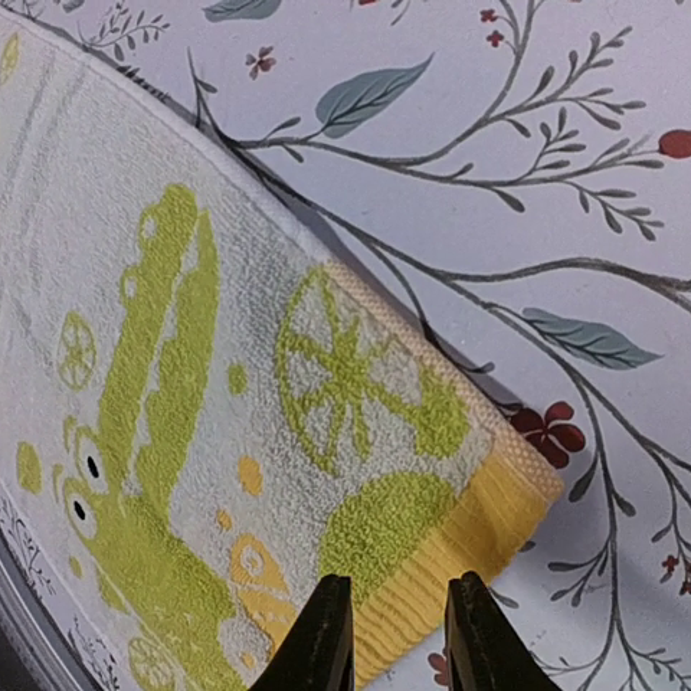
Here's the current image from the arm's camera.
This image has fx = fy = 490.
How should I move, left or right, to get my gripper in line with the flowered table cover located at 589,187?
Right.

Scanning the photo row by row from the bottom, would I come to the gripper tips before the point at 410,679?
No.

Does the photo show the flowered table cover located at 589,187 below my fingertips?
No.

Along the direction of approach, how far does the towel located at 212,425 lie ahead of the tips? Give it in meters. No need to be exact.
0.05 meters.

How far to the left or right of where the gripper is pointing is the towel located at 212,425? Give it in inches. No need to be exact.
2 inches left.

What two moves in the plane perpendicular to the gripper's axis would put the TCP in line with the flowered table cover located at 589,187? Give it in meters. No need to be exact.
0.04 meters right, then 0.08 meters up.

